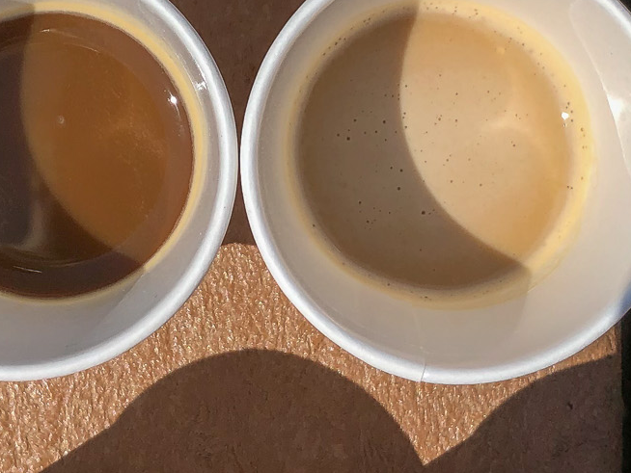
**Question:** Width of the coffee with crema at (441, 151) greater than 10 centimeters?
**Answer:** no

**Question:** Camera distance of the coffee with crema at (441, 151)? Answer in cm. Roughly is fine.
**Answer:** 28 centimeters

